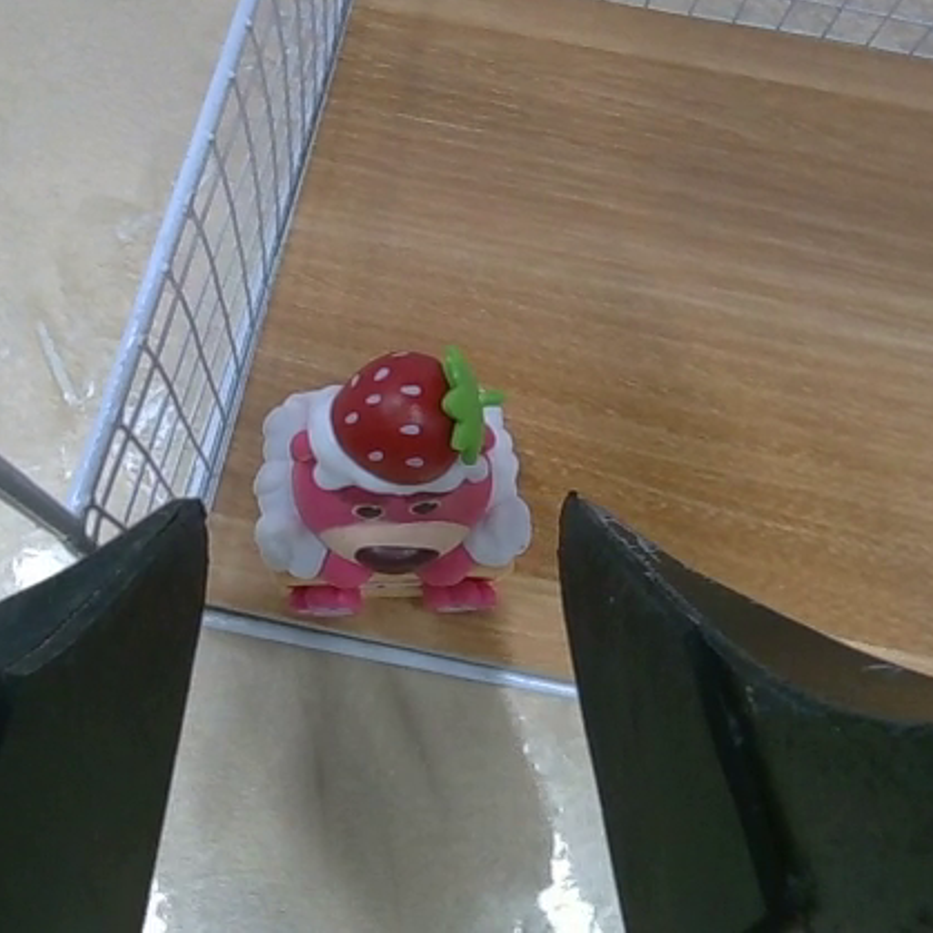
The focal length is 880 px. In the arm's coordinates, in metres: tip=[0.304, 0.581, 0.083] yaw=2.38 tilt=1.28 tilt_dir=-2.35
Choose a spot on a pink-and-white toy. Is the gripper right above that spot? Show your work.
Pink-and-white toy: at (386, 482)
Where the gripper would land: (379, 517)
Error right in the picture ~ 0.001 m
Error up in the picture ~ 0.004 m
Picture right, in the arm's axes = (cos(yaw), sin(yaw)) = (cos(2.38), sin(2.38)) = (-0.724, 0.690)
Picture up, in the arm's axes = (-sin(yaw), cos(yaw)) = (-0.690, -0.724)
Move = error right * picture right + error up * picture up = 0.001 * (-0.724, 0.690) + 0.004 * (-0.690, -0.724) = (-0.003, -0.002) m
New position = tip + move = (0.304, 0.581) + (-0.003, -0.002) = (0.301, 0.579) m
Distance to move = sqrt((-0.003)**2 + (-0.002)**2) = 0.004 m
Lined up (within 0.02 m)? 0.004 < 0.02, so yes
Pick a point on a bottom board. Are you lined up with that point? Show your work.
Bottom board: at (758, 270)
Where the gripper would land: (379, 517)
Error right in the picture ~ 0.099 m
Error up in the picture ~ 0.080 m
Picture right, in the arm's axes = (cos(yaw), sin(yaw)) = (cos(2.38), sin(2.38)) = (-0.724, 0.690)
Picture up, in the arm's axes = (-sin(yaw), cos(yaw)) = (-0.690, -0.724)
Move = error right * picture right + error up * picture up = 0.099 * (-0.724, 0.690) + 0.080 * (-0.690, -0.724) = (-0.127, 0.010) m
New position = tip + move = (0.304, 0.581) + (-0.127, 0.010) = (0.177, 0.591) m
Distance to move = sqrt((-0.127)**2 + 0.010**2) = 0.127 m
Lined up (within 0.02 m)? 0.127 >= 0.02, so no
